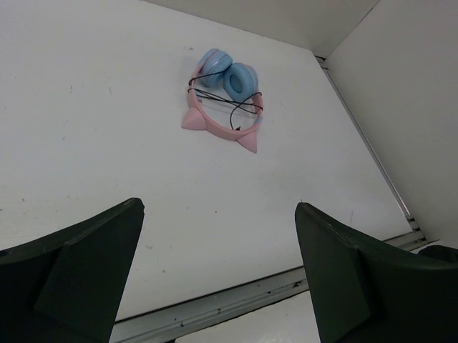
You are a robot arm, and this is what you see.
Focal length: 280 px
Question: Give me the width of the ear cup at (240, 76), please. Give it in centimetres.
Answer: 7.8 cm

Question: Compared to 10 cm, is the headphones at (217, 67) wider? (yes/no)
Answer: yes

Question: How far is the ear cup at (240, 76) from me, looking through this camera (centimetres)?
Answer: 60.7 cm

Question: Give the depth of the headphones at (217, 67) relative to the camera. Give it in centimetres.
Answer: 59.1 cm

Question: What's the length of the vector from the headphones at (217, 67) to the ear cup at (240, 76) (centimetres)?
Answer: 5.5 cm

